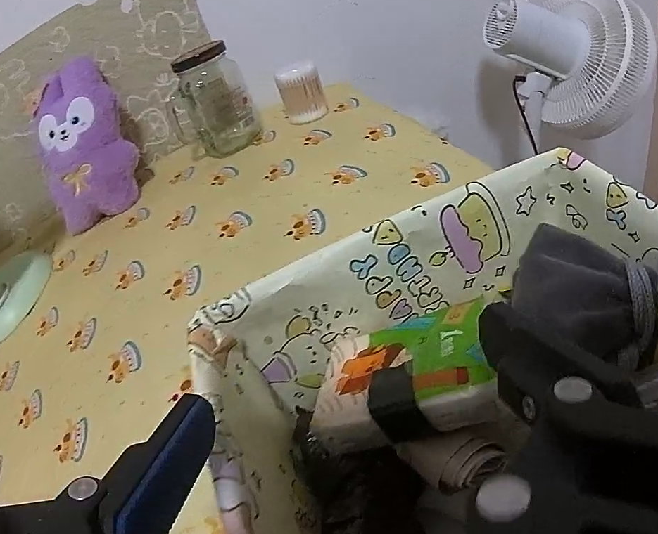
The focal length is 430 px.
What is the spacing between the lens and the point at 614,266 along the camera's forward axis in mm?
118

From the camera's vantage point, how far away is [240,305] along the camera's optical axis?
0.553ft

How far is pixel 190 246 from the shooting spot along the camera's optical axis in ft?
1.317

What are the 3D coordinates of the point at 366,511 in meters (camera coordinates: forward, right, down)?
(0.133, 0.011, 0.084)

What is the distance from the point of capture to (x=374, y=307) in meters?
0.189

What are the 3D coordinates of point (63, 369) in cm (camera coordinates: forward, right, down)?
(32.8, -24.0, 8.8)

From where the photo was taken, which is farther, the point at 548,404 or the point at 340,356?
the point at 340,356

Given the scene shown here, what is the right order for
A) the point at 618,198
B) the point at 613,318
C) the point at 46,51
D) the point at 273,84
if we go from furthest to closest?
the point at 273,84 → the point at 46,51 → the point at 618,198 → the point at 613,318

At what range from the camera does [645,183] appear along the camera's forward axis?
105.5 cm

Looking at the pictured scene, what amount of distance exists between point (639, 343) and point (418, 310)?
0.351ft

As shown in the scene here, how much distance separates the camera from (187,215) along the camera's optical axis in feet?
1.473

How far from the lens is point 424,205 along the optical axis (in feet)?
0.584

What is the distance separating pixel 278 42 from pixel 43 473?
606 mm

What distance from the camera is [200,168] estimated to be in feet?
1.751

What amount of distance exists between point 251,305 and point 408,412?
0.240 feet

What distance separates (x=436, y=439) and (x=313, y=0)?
626 millimetres

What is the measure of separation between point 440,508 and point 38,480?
11.51 inches

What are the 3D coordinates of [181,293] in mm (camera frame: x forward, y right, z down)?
(352, -125, 22)

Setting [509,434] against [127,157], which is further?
[127,157]

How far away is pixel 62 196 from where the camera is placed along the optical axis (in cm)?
48.4

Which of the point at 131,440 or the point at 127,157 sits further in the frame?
the point at 127,157

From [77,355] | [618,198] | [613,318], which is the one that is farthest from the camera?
[77,355]

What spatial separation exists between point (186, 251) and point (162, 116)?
0.301 m
